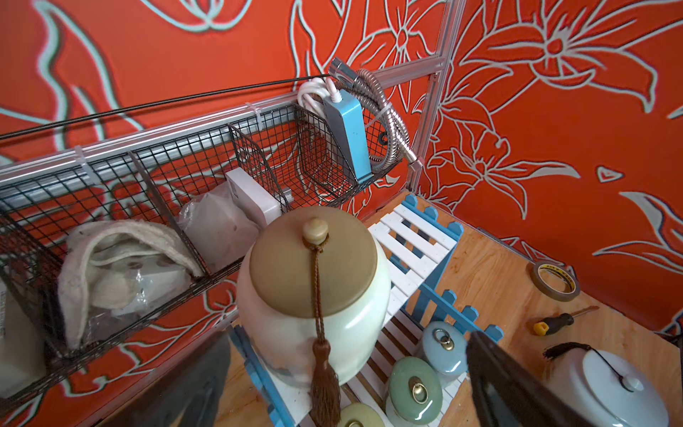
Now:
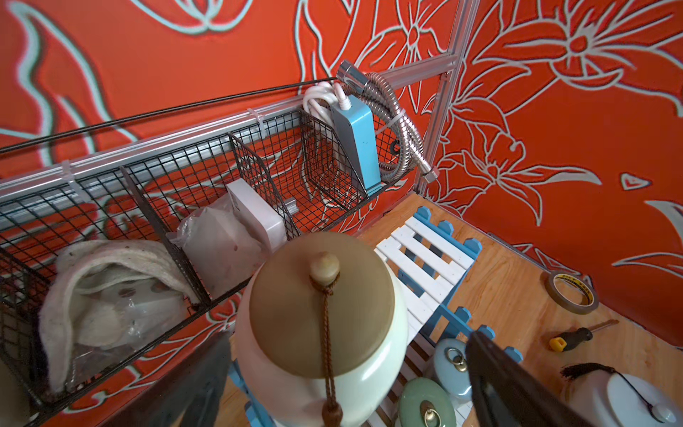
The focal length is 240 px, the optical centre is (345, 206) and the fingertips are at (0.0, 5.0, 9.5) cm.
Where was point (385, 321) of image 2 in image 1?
[368, 274]
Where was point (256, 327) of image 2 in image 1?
[255, 278]
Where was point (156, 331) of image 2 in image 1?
[162, 299]
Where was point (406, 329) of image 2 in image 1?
[388, 290]
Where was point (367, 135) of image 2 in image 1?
[357, 127]
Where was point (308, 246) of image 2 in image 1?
[301, 214]
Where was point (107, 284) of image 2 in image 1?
[117, 258]
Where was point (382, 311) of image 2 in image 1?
[366, 267]
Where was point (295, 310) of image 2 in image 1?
[289, 264]
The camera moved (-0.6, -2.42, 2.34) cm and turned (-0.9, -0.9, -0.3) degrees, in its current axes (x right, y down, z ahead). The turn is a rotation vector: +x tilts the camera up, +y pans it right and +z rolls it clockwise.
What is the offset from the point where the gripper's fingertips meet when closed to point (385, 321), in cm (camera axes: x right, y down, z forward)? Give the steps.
Match in image 1: (368, 274)
Lens distortion: small
Corrected for the turn = (368, 274) rotated by (0.9, 0.9, 0.3) degrees = (371, 270)
Disparity in y = 270 − 321 = -51 px
Pixels from centre = 270 − 206 = 64 px
Depth = (focal length × move down − pixels from centre × move ahead) / disparity = (240 × (-2.42) − 64 × 2.34) / (-51) = (-580.8 − 149.76) / (-51) = -730.56 / (-51) = 14.3 cm
Right of the camera ≈ 2.4 cm
Down from the camera ≈ 6.4 cm
From the fingertips = (right, down, depth) − fingertips = (2.4, 6.4, 14.3) − (0.0, 5.0, 9.5) = (2.4, 1.4, 4.8) cm
Between the fingers? no
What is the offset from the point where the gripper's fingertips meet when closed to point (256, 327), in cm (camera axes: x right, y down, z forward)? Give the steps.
Match in image 1: (255, 278)
Lens distortion: small
Corrected for the turn = (255, 278) rotated by (0.9, 0.9, 0.3) degrees = (259, 273)
Disparity in y = 273 − 327 = -54 px
Pixels from centre = 273 − 206 = 67 px
Depth = (focal length × move down − pixels from centre × move ahead) / disparity = (240 × (-2.42) − 67 × 2.34) / (-54) = (-580.8 − 156.78) / (-54) = -737.58 / (-54) = 13.7 cm
Right of the camera ≈ -5.1 cm
Down from the camera ≈ 6.5 cm
From the fingertips = (right, down, depth) − fingertips = (-5.1, 6.5, 13.7) − (0.0, 5.0, 9.5) = (-5.1, 1.5, 4.2) cm
Between the fingers? no
